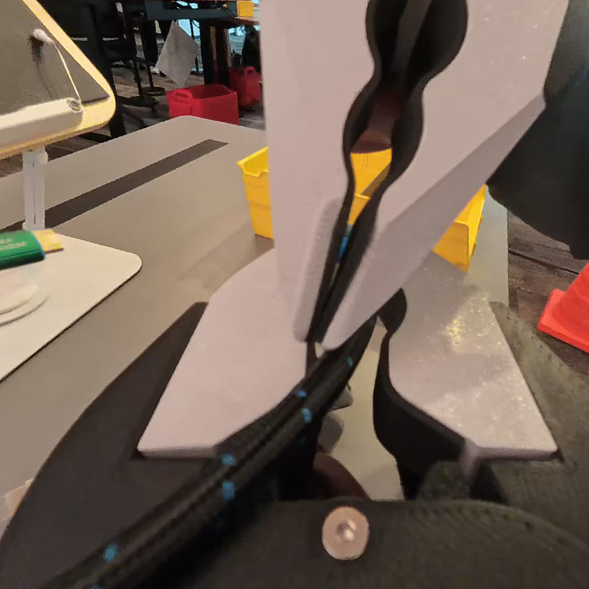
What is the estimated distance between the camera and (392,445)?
2.91 inches

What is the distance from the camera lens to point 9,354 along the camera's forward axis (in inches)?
14.94

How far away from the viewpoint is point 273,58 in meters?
0.07

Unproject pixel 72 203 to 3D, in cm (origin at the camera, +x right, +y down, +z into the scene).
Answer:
(-30.6, -13.4, 59.7)

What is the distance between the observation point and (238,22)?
9.400 feet

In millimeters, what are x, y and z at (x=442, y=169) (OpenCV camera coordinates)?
(27, -22, 64)

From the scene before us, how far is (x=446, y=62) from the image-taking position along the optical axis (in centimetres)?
6.9

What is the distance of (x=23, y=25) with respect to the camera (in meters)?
0.39

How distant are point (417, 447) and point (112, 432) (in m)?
0.05

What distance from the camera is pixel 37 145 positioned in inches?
14.51

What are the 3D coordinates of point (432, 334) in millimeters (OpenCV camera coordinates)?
(30, 8, 81)

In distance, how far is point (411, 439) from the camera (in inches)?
2.69

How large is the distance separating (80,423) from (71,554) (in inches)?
0.84

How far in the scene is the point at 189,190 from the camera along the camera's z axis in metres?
0.64

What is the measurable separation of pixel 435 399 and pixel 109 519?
0.173 ft
